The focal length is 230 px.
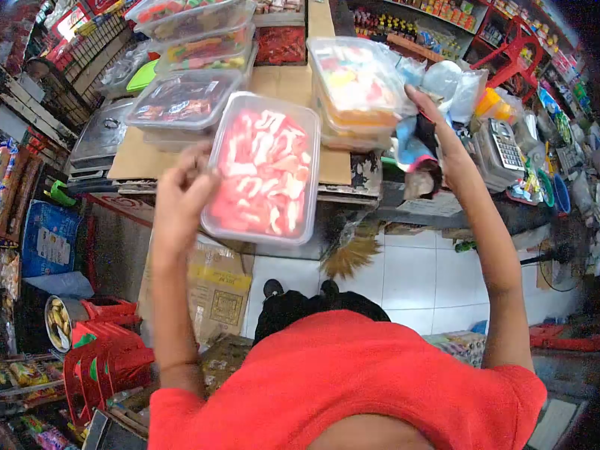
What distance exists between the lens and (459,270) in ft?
4.322

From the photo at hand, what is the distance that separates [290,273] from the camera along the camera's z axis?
1.317m

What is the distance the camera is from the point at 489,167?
0.568 meters

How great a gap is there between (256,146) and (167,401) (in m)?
0.298

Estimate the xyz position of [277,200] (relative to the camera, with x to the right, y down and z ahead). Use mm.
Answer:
(-23, -26, 242)

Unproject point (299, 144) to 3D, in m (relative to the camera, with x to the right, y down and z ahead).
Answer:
(0.000, -0.093, 0.255)

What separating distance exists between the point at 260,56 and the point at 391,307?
4.567ft

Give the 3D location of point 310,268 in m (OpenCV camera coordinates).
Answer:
(0.062, 0.249, 1.323)

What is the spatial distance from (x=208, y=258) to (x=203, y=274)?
4.25 inches

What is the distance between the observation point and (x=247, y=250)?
1317mm

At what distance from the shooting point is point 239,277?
133.1 cm

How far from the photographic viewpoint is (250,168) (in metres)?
0.238

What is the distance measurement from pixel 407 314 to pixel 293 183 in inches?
52.72

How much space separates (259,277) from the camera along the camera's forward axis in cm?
133.6

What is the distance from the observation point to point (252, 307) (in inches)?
50.67

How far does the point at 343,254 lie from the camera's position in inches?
52.14
